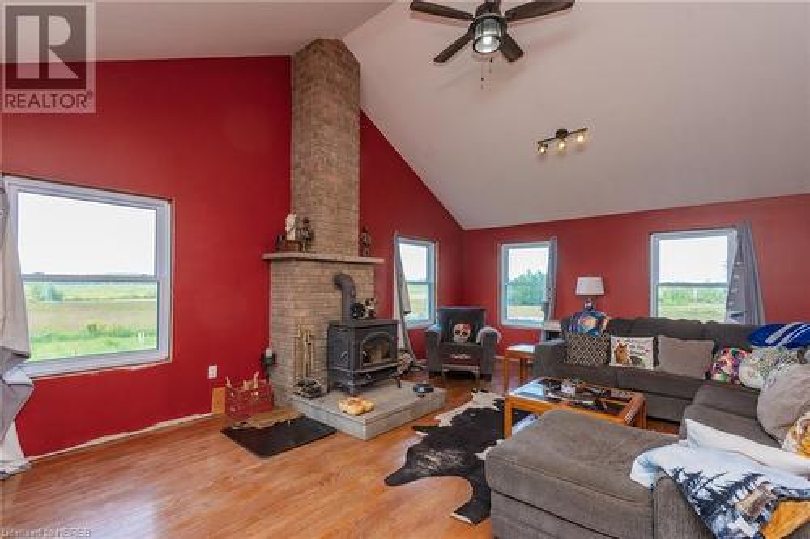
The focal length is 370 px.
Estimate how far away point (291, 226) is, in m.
3.855
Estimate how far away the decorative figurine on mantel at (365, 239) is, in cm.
477.3
